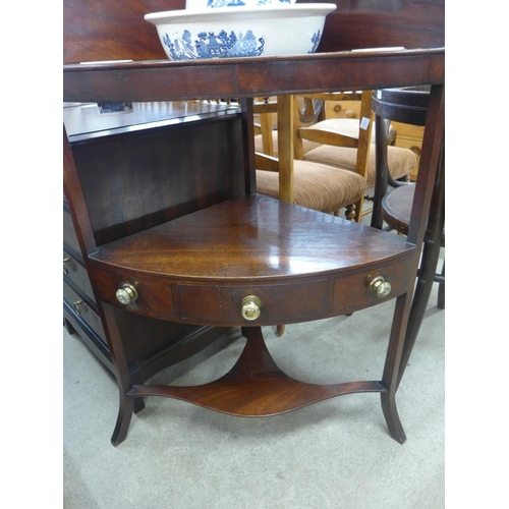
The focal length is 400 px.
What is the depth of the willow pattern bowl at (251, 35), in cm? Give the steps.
Endpoints: (144, 17), (335, 8)
True size ≈ 24.5 cm
Size in pixels = √((335 - 144)² + (17 - 8)²) = 191 px
Distance from the camera = focal length × true size / size in pixels = 400 × 24.5 / 191 = 51.3 cm
